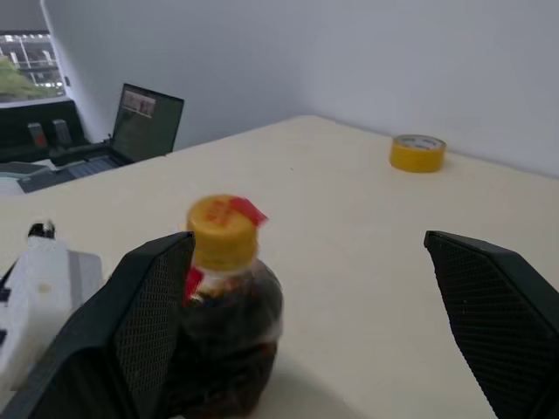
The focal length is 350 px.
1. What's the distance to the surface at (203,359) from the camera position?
I'd estimate 0.15 metres.
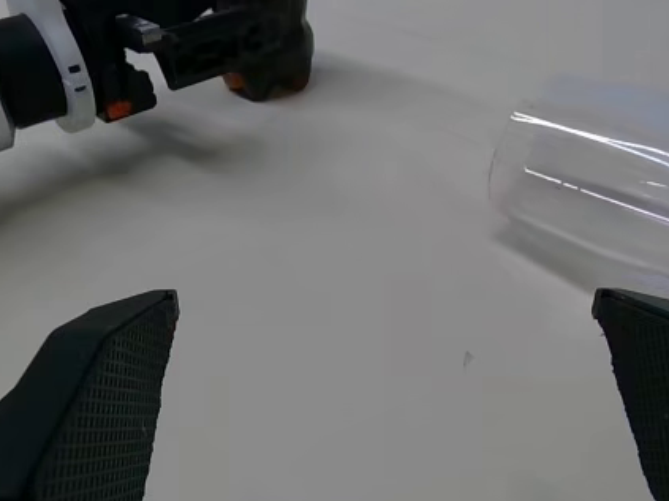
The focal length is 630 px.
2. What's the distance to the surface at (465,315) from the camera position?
I'd estimate 0.24 metres.
